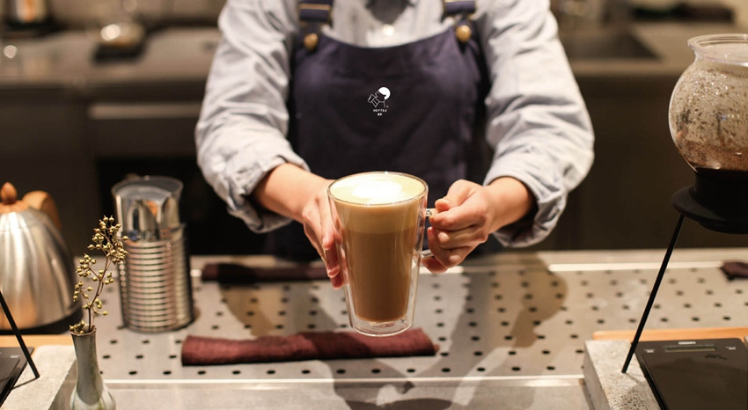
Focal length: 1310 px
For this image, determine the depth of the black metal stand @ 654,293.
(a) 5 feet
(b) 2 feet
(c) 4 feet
c
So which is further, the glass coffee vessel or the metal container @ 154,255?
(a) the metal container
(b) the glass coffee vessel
a
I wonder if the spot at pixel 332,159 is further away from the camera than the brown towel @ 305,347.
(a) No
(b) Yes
b
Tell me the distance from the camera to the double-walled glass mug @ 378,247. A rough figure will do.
3 feet
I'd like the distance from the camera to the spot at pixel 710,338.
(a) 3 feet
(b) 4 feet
b
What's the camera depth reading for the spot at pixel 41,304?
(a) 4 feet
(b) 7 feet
a
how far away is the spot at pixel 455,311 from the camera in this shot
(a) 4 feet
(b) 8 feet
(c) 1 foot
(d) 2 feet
a
